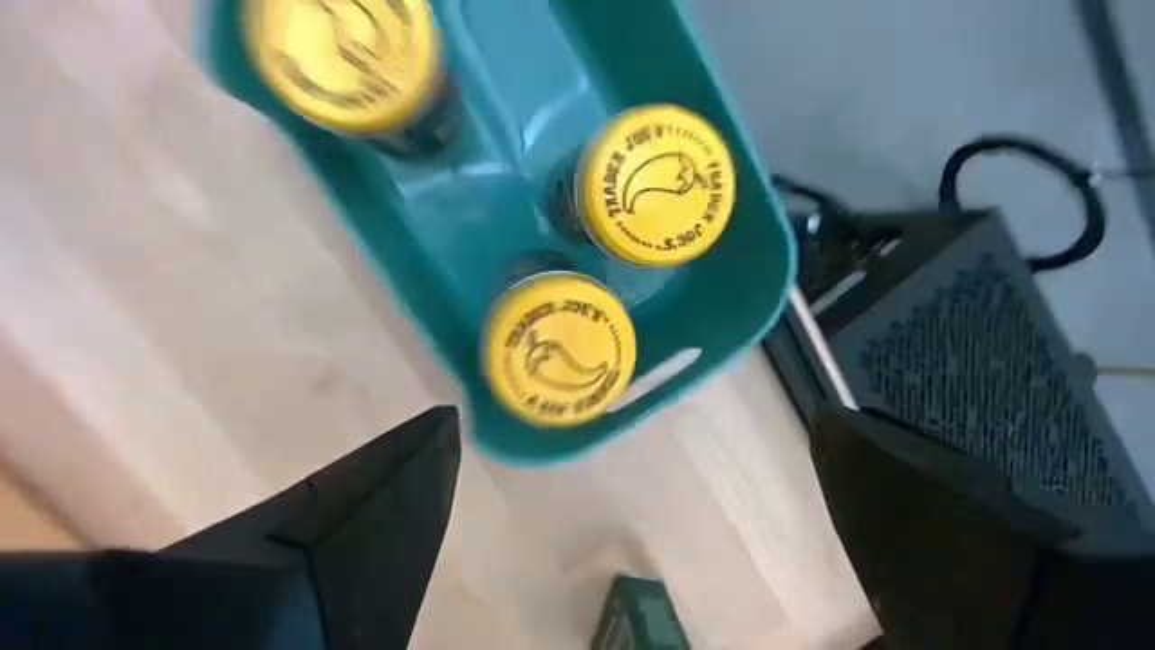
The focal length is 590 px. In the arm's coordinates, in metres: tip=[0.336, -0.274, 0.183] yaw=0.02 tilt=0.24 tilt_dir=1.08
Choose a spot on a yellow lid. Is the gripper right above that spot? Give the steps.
Yellow lid: pixel (560, 345)
Going straight down, the gripper lands at: (587, 351)
Error right in the picture ≈ -0.009 m
Error up in the picture ≈ 0.002 m
Picture right, in the arm's axes = (cos(yaw), sin(yaw)) = (cos(0.02), sin(0.02)) = (1.000, 0.020)
Picture up, in the arm's axes = (-sin(yaw), cos(yaw)) = (-0.020, 1.000)
Move = error right × picture right + error up × picture up = -0.009 × (1.000, 0.020) + 0.002 × (-0.020, 1.000) = (-0.009, 0.002) m
Goal = tip + move = (0.336, -0.274) + (-0.009, 0.002) = (0.327, -0.272) m
Distance to move = √((-0.009)² + 0.002²) = 0.009 m
Lined up (within 0.02 m)? 0.009 < 0.02, so yes
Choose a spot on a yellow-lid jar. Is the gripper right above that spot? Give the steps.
Yellow-lid jar: pixel (646, 195)
Going straight down, the gripper lands at: (587, 351)
Error right in the picture ≈ 0.017 m
Error up in the picture ≈ 0.047 m
Picture right, in the arm's axes = (cos(yaw), sin(yaw)) = (cos(0.02), sin(0.02)) = (1.000, 0.020)
Picture up, in the arm's axes = (-sin(yaw), cos(yaw)) = (-0.020, 1.000)
Move = error right × picture right + error up × picture up = 0.017 × (1.000, 0.020) + 0.047 × (-0.020, 1.000) = (0.016, 0.047) m
Goal = tip + move = (0.336, -0.274) + (0.016, 0.047) = (0.352, -0.227) m
Distance to move = √(0.016² + 0.047²) = 0.050 m
Lined up (within 0.02 m)? 0.050 ≥ 0.02, so no
